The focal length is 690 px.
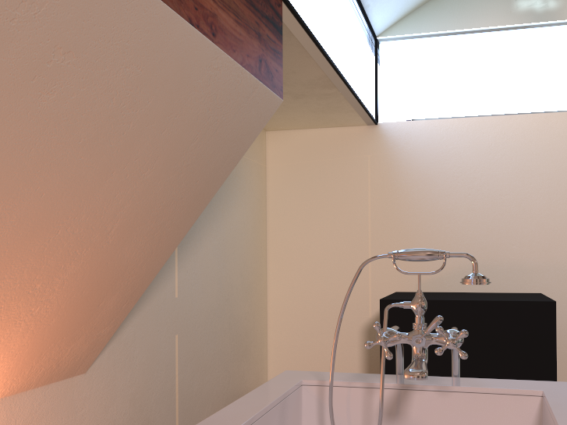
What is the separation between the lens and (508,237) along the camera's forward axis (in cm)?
455

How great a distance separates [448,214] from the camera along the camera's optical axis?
4659mm

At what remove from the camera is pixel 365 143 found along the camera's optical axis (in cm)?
485

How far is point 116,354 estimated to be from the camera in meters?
2.86

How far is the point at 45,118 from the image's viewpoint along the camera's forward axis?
4.75ft

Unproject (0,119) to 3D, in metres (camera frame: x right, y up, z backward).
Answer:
(-0.55, 0.18, -1.34)

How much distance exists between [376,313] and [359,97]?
1.47 m

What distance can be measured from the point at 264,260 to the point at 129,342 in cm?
205

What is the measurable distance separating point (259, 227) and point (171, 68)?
10.2ft

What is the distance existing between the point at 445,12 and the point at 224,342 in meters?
2.68

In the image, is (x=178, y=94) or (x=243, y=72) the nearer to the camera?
(x=178, y=94)

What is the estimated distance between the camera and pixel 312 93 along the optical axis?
12.9 feet

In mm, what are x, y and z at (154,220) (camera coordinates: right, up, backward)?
(-417, -26, -2221)

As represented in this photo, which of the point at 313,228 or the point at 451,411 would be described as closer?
the point at 451,411

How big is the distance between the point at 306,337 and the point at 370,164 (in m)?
1.29

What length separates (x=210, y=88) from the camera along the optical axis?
1.97 meters

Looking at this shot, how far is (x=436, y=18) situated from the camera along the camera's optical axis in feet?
15.8

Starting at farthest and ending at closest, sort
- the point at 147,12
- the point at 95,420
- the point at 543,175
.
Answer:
the point at 543,175 → the point at 95,420 → the point at 147,12

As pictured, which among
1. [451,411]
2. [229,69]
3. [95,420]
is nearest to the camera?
[451,411]

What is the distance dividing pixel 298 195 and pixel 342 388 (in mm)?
3137

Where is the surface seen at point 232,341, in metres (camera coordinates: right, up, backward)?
(-0.32, -0.80, -4.23)

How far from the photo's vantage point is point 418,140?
15.6ft
